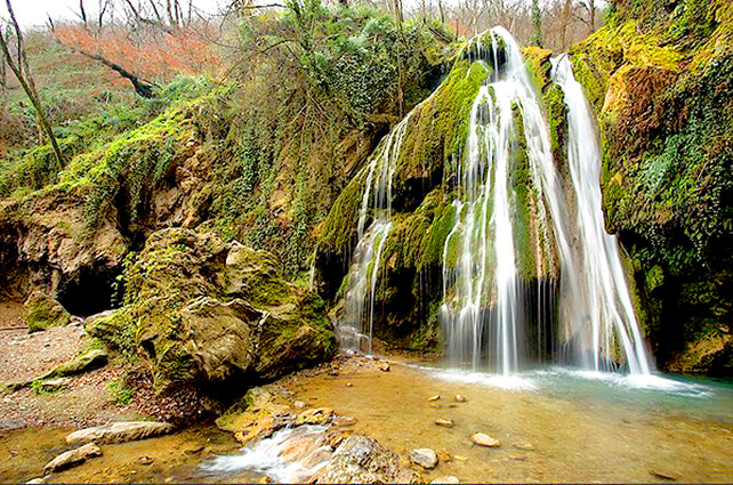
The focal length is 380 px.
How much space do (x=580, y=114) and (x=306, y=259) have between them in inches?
287

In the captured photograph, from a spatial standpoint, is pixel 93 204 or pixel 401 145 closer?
pixel 401 145

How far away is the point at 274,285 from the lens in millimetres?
6516

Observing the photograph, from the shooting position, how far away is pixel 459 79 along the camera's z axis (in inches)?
348

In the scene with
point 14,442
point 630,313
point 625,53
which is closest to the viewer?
point 14,442

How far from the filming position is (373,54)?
11609mm

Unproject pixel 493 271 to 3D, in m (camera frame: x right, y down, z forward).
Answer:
(2.06, 0.46, 6.12)

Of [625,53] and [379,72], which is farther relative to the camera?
[379,72]

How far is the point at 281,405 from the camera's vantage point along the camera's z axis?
165 inches

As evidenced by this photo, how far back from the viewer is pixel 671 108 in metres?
5.47

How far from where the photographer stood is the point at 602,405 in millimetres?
4020

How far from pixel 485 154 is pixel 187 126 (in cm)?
1240

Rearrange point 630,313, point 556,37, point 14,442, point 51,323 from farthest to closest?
point 556,37
point 51,323
point 630,313
point 14,442

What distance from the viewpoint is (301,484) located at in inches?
104

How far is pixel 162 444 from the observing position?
356 cm

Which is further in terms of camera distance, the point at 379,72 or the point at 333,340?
the point at 379,72

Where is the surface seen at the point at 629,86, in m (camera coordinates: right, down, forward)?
(4.15, -2.47, 5.96)

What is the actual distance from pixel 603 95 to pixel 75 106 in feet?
75.6

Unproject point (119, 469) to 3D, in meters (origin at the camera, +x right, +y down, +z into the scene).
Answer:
(-1.96, 1.80, 3.00)

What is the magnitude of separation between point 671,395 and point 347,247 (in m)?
6.07

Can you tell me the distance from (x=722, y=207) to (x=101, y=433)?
766cm

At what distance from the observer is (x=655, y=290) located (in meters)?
5.68

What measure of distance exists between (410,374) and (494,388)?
126cm
